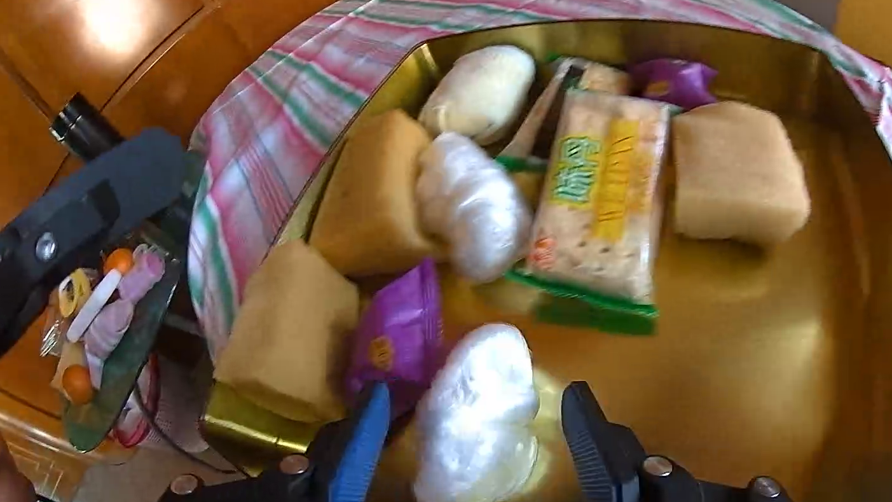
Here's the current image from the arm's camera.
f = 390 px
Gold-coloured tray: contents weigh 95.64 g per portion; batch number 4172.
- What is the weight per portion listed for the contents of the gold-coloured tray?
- 95.64 g per portion
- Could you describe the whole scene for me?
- A gold-coloured tray holds soft tan blocks, purple-wrapped pieces, green-edged snack packets and shiny plastic-wrapped white items, with two dark gripper fingers at the bottom edge. A pink, green and white striped cloth lies around the tray. To the left there is glossy brown wood and a dish with small orange and pink things on it.
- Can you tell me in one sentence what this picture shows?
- A gripper reaches over a shiny gold-coloured tray holding tan cake-like blocks, wrapped snacks and white bundles in clear plastic.
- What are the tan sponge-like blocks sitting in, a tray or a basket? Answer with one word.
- Tray
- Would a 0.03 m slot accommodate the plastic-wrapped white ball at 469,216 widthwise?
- No.
